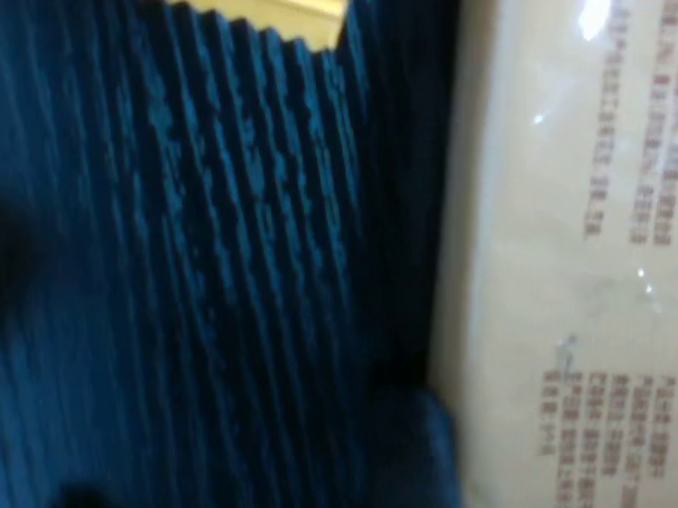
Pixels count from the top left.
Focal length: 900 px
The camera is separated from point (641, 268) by 10.6 cm.
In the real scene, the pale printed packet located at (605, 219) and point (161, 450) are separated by 6.6 cm, point to point.
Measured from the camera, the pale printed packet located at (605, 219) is 10.5 cm away.
